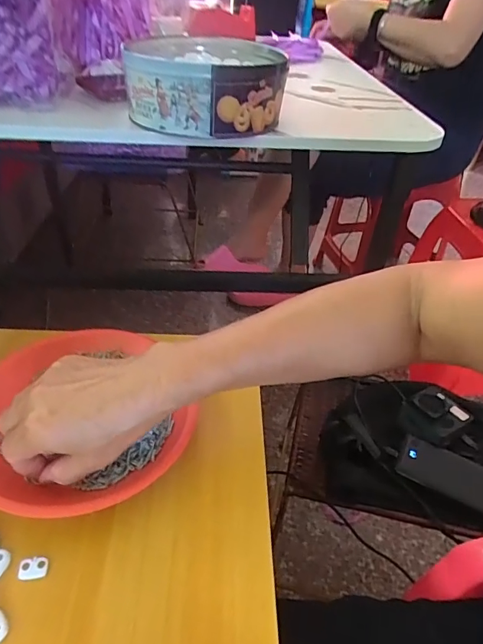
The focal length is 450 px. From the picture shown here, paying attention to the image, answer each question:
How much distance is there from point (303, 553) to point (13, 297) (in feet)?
3.172

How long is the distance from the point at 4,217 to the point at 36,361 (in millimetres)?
952

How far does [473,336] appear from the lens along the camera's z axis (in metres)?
0.290

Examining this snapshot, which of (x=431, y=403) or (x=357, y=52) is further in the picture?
(x=357, y=52)

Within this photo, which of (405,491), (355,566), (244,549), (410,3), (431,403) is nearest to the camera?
(244,549)

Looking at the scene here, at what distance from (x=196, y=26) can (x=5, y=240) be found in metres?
0.735

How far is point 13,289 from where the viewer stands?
1.209 metres

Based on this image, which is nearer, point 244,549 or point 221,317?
point 244,549

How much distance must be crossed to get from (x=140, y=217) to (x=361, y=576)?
134.1 cm

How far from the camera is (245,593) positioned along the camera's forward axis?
1.021ft

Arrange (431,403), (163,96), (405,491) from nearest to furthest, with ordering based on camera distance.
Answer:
1. (163,96)
2. (405,491)
3. (431,403)

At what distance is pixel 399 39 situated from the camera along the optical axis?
0.956m

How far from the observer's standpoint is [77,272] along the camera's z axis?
1.372 meters

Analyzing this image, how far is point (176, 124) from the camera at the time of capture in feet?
1.628

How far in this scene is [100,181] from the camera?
153.9 centimetres

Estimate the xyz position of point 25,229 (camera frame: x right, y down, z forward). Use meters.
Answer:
(-0.615, -0.263, 1.269)

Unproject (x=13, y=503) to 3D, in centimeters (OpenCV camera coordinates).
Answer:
(-16.3, 13.0, 31.8)

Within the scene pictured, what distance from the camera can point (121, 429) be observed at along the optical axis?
1.016 ft

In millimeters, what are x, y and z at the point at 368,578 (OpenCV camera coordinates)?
(232, 467, 811)

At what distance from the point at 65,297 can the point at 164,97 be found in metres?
0.917

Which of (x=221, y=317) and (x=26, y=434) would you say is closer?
(x=26, y=434)

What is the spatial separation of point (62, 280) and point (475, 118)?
1226mm

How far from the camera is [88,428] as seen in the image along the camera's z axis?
12.02 inches
